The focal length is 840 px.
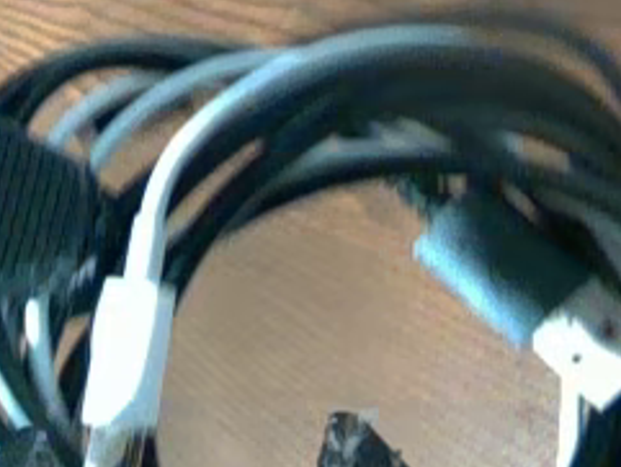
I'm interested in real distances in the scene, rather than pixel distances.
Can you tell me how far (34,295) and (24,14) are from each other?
19.83 inches

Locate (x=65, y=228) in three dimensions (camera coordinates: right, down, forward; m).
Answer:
(-0.030, -0.001, 0.101)

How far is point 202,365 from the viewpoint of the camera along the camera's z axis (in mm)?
348

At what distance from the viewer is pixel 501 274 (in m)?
0.12

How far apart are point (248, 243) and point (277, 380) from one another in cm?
5.8

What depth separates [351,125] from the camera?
0.12m

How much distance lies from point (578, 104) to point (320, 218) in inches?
7.53

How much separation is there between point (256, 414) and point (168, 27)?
0.662 feet

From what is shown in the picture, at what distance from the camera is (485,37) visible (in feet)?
0.91

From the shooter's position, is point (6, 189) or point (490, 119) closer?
point (6, 189)

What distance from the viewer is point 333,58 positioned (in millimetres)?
120

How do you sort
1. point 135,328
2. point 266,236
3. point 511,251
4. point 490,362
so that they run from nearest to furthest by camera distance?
point 135,328 → point 511,251 → point 490,362 → point 266,236

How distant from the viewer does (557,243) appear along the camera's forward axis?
4.87 inches

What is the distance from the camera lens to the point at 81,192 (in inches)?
4.05

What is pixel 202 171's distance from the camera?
0.11 m

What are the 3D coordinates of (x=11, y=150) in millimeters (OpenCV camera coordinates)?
(-39, -11, 104)

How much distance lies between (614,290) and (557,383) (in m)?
0.12

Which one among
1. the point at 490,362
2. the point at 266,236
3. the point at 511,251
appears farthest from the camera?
the point at 266,236

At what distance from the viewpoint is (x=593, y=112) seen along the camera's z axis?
5.04 inches

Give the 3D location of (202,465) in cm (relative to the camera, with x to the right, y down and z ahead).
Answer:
(-4.4, 9.3, 33.7)

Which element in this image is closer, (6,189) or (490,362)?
(6,189)

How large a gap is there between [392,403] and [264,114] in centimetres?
17.8
